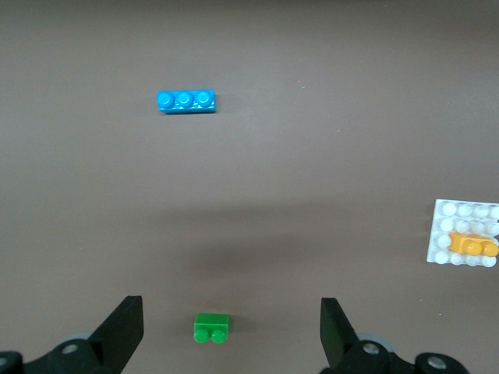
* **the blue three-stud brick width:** 3.8 cm
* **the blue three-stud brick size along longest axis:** 9.4 cm
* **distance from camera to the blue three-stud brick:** 50.2 cm
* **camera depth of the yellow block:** 54.2 cm
